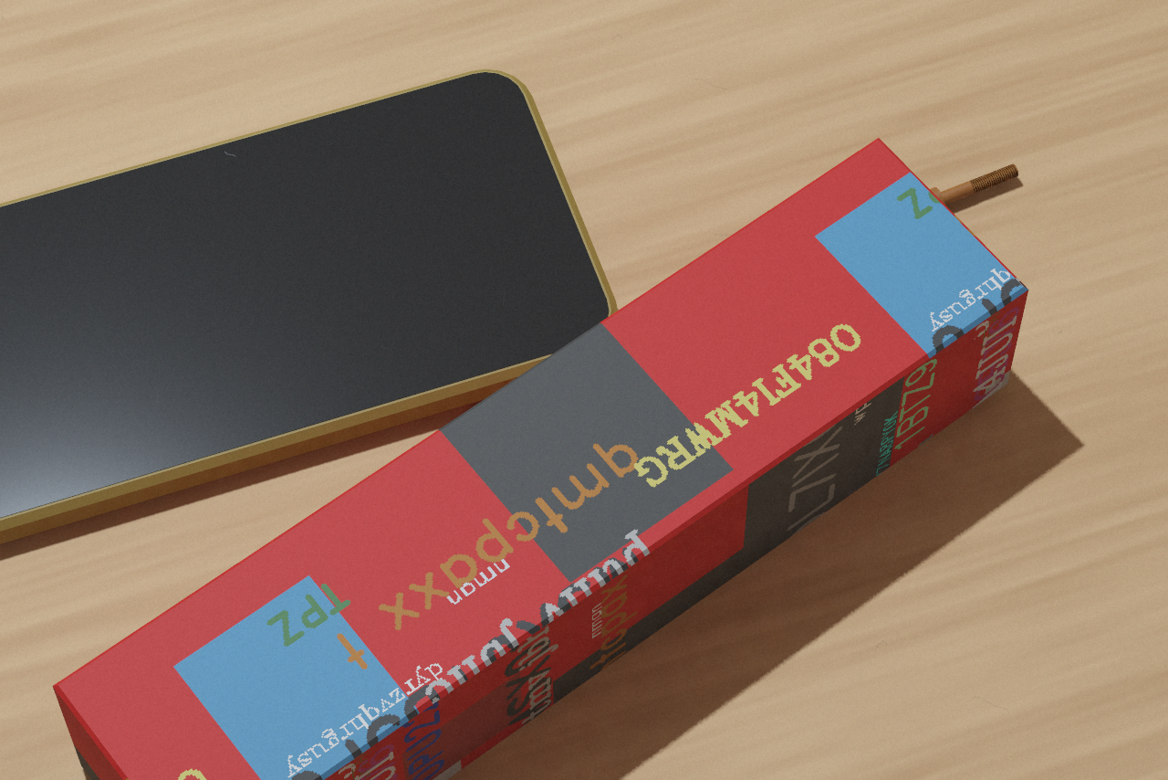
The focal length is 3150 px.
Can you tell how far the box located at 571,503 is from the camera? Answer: roughly 586 millimetres
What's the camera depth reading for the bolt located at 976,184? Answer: roughly 662 millimetres
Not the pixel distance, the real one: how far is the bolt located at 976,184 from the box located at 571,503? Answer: roughly 131 millimetres
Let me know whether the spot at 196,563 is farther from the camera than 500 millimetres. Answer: yep
